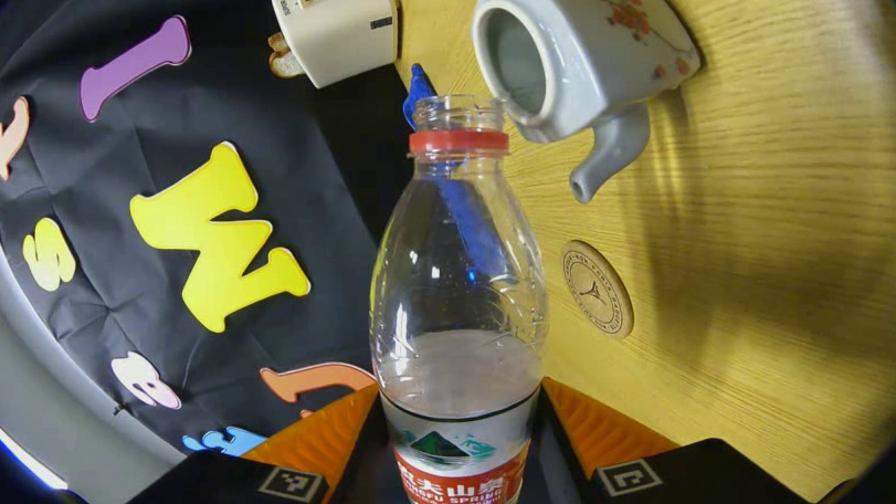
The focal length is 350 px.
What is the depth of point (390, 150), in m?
0.56
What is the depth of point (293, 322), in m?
0.59
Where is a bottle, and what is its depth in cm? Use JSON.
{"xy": [457, 277], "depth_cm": 9.0}
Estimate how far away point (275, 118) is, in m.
0.51
